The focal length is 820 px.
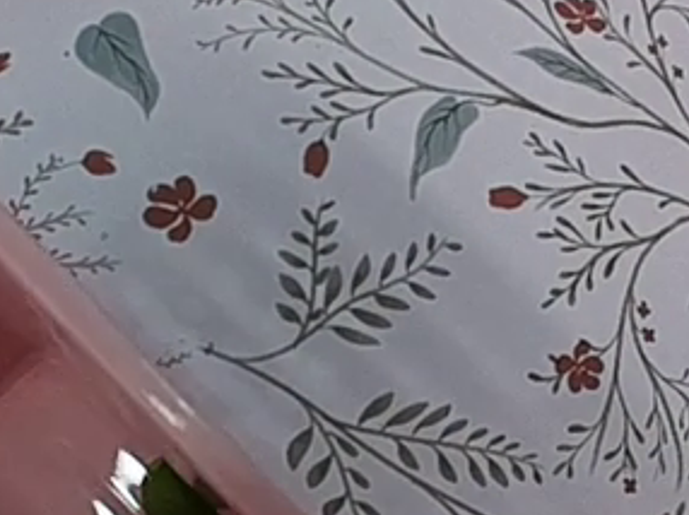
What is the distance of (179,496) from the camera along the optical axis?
0.525 ft

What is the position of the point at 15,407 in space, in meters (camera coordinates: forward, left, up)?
(0.173, 0.074, -0.033)

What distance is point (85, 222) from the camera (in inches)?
7.56

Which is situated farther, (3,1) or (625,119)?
(625,119)

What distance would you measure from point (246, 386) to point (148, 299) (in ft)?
0.102

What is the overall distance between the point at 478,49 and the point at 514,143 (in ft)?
0.096

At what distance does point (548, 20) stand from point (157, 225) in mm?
128

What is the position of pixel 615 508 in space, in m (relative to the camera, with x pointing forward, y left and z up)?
(0.194, -0.070, -0.062)

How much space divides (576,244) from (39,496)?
0.148 metres

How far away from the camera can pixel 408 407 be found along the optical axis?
19.2 centimetres

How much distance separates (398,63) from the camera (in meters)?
0.219

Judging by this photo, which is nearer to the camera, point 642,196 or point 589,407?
point 589,407

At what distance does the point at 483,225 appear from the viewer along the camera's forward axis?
8.22 inches

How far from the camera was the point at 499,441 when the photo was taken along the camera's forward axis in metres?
0.194

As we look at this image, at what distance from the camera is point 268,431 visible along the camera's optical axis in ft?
0.607

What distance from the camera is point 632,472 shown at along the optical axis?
0.197m

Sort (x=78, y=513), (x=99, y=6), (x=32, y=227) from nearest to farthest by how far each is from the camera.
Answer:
(x=78, y=513)
(x=32, y=227)
(x=99, y=6)

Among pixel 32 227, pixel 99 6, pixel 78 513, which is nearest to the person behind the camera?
pixel 78 513

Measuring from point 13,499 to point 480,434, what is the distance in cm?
11.1

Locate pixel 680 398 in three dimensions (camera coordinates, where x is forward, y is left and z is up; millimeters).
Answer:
(205, -90, -35)

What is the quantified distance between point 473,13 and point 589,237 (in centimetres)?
7.1

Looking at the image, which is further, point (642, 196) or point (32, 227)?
point (642, 196)

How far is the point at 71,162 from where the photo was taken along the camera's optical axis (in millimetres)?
196
